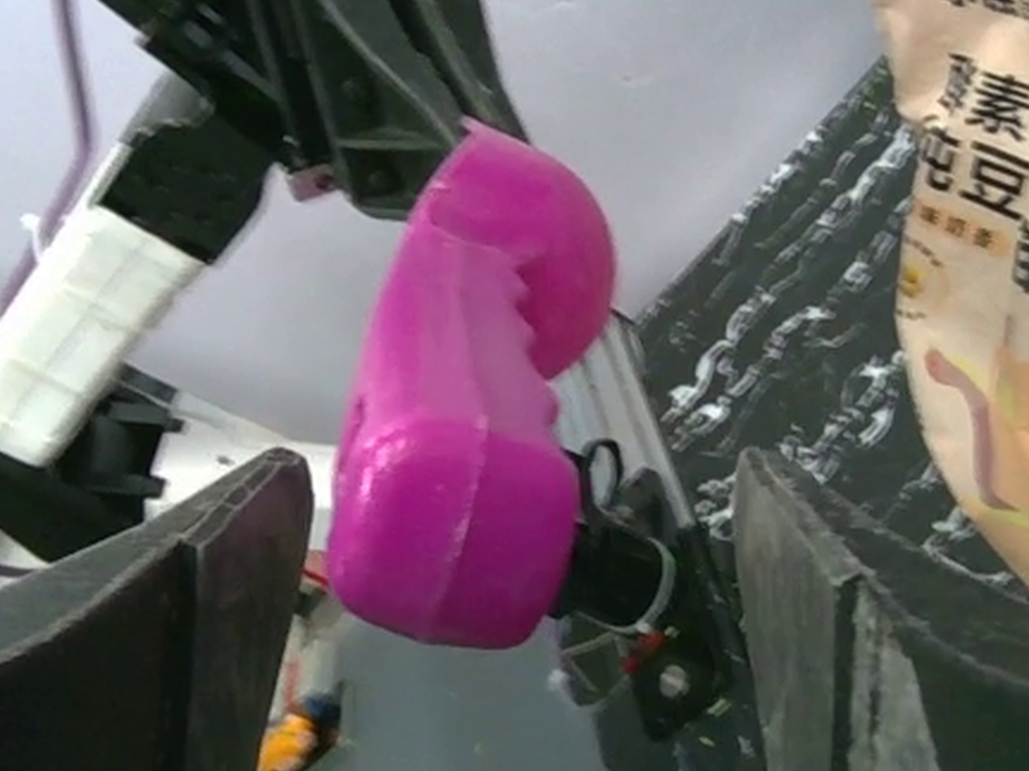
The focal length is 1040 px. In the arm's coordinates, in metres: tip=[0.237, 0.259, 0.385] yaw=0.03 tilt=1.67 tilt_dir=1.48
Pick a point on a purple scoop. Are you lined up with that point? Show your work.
Purple scoop: pixel (453, 503)
Going straight down, the gripper lands: right of the image
Gap right in the image ≈ 0.024 m (measured parallel to the ground, though from here the point appears left of the landing spot)
Gap up in the image ≈ -0.037 m
Image right, in the arm's axes = (cos(yaw), sin(yaw)) = (cos(0.03), sin(0.03)) = (1.000, 0.030)
Image up, in the arm's axes = (-sin(yaw), cos(yaw)) = (-0.030, 1.000)
Move = gap right · image right + gap up · image up = 0.024 · (1.000, 0.030) + (-0.037) · (-0.030, 1.000) = (0.025, -0.036) m
Target = tip + move = (0.237, 0.259) + (0.025, -0.036) = (0.262, 0.223) m
Distance to move = √(0.025² + (-0.036)²) = 0.044 m
Lined up (within 0.02 m)? 0.044 ≥ 0.02, so no
